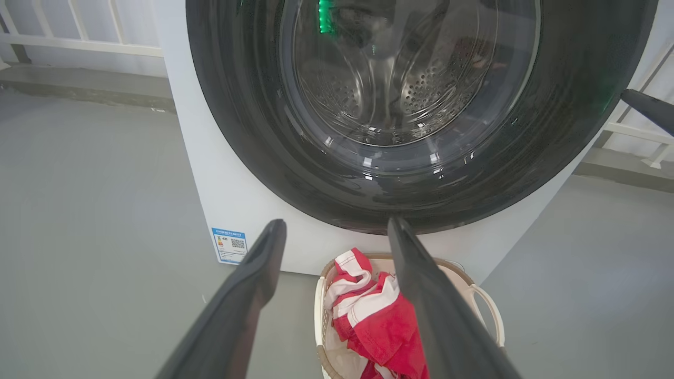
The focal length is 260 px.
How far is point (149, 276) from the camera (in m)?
0.555
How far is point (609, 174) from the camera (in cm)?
114.4
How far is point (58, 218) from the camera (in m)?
0.645
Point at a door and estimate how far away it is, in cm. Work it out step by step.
Position in the image: (237, 105)
Opposite edges: (214, 117), (608, 117)
Size in the image = 608 − 214 = 394 px
True size ≈ 46.7 cm
Depth = focal length × true size / size in the image = 260 × 46.7 / 394 = 30.8 cm
